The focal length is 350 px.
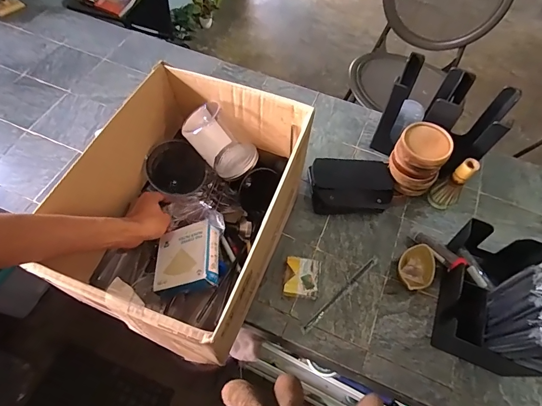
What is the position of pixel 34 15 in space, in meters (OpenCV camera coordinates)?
(-0.791, -0.628, 1.174)

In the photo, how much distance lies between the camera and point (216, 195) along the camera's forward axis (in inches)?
28.78

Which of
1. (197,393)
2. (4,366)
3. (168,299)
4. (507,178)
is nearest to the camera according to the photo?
(168,299)

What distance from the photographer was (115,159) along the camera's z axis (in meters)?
0.584

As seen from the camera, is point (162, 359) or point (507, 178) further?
point (162, 359)

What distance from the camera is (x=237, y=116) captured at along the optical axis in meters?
0.671

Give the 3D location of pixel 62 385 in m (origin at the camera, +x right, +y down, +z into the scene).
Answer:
(-0.863, 0.755, 1.456)

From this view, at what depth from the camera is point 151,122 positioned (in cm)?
64.5

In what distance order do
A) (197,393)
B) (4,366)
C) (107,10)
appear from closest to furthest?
(4,366) → (197,393) → (107,10)

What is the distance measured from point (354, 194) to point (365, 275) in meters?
0.170

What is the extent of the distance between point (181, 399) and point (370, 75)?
1.470m

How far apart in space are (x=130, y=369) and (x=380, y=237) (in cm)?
124.2

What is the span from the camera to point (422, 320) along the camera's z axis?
0.679m

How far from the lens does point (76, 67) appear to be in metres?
1.019

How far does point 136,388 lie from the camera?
4.725 ft

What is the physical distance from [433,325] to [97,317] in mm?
1412

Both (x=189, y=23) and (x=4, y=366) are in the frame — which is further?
(x=189, y=23)

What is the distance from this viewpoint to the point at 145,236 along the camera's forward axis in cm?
55.5

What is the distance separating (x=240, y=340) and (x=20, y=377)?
97.9 cm

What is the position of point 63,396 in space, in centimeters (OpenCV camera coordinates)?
(-84.9, 79.4, 144.1)

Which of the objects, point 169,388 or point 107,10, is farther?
point 107,10

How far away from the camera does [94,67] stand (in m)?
1.021

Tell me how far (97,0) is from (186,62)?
965 mm
